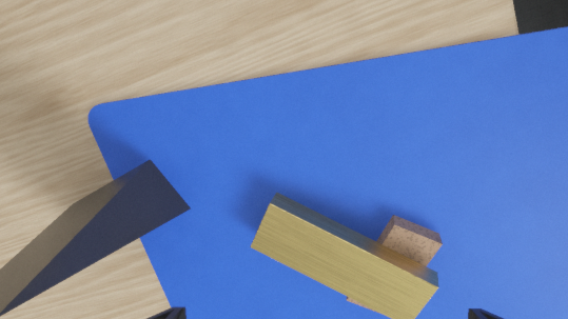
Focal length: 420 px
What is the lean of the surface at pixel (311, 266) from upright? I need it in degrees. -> About 82°
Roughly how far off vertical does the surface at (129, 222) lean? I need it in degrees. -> About 0°
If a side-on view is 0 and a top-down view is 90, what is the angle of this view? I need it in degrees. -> About 62°
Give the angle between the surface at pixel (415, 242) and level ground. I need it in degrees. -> About 0°
